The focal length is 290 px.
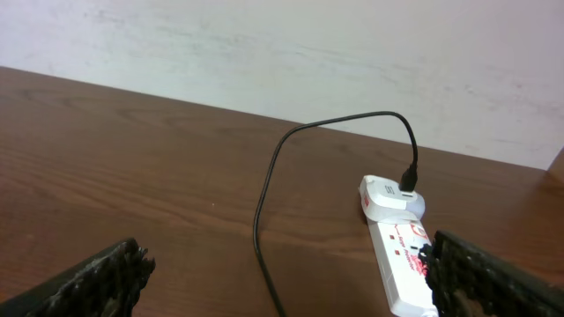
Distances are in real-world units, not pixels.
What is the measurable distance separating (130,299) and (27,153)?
43.1 cm

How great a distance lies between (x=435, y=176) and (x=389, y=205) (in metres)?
0.25

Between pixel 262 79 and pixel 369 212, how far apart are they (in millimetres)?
367

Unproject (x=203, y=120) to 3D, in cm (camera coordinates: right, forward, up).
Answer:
(-15.1, 56.8, 7.3)

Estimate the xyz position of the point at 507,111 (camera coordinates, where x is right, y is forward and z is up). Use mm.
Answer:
(464, 576, 93)

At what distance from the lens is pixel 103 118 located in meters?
0.51

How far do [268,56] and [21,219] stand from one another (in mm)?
455

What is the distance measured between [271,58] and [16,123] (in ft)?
1.45

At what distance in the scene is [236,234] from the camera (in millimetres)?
328

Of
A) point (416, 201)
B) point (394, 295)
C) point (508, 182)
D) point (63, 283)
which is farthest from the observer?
point (508, 182)

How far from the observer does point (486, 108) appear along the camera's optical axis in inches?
22.78

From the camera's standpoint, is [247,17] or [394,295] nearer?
[394,295]

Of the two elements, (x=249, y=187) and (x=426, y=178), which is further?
(x=426, y=178)

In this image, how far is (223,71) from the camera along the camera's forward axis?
594 millimetres

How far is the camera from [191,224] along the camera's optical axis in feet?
1.08

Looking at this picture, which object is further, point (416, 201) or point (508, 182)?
point (508, 182)

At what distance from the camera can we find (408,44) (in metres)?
0.54

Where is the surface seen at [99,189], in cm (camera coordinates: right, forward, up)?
(-22.3, 35.2, -4.1)

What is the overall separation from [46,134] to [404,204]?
0.52m

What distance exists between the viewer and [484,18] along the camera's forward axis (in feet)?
1.65

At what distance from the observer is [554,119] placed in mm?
574

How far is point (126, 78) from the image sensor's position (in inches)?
24.42

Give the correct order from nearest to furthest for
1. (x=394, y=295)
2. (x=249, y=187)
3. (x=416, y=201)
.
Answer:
(x=394, y=295) → (x=416, y=201) → (x=249, y=187)
